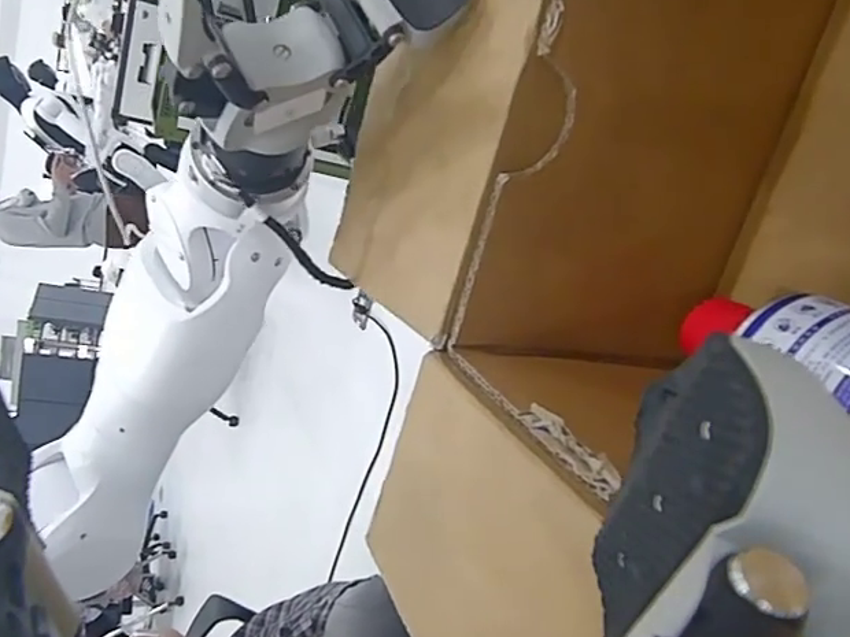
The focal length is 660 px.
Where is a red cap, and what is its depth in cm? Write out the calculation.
Location: (716, 308)
Opposite edges: (678, 338), (742, 303)
Size in pixels = √((742 − 678)² + (338 − 303)²) = 73 px
Actual size ≈ 3.2 cm
Depth = focal length × actual size ÷ size in pixels = 660 × 3.2 ÷ 73 = 28.9 cm
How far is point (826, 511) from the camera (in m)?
0.068
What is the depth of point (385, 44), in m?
0.306
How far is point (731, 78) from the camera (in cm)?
30.0
